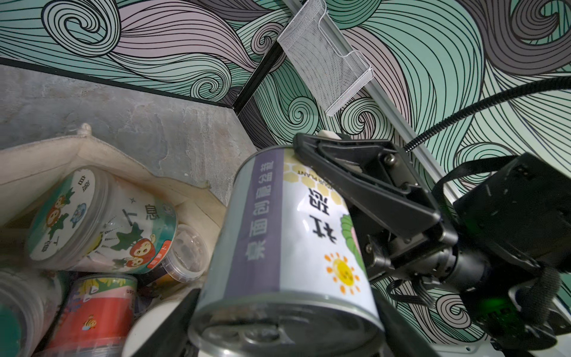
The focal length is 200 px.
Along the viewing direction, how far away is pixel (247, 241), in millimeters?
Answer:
78
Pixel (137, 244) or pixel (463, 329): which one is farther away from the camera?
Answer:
pixel (463, 329)
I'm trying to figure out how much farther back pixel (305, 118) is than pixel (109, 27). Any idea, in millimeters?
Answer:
278
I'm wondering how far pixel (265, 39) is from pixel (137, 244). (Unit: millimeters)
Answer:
683
